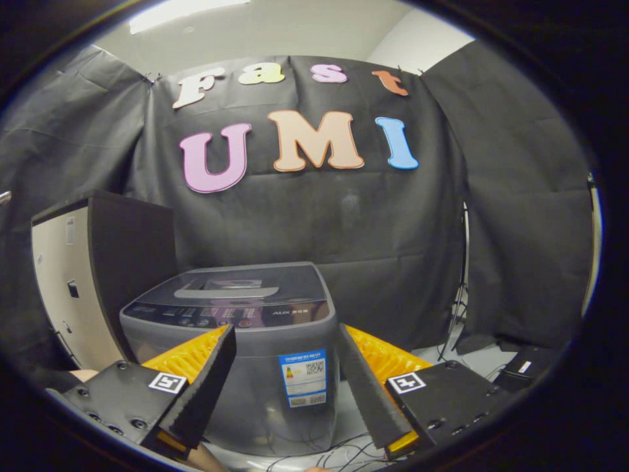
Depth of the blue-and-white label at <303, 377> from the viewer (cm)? 27.9 cm.
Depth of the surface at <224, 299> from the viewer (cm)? 33.9 cm.
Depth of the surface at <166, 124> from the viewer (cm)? 67.2 cm.
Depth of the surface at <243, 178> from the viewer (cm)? 69.1 cm.
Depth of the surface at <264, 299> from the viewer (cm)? 34.5 cm.
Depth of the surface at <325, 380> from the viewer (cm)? 29.4 cm.
